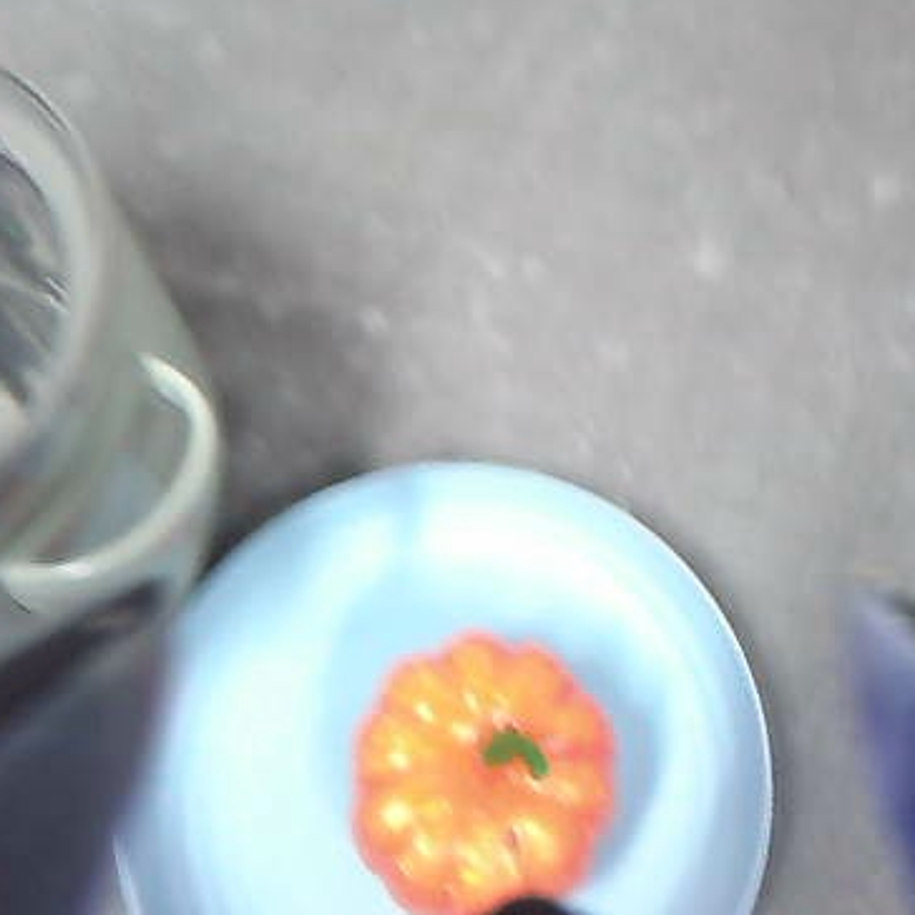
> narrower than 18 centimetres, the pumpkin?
Yes.
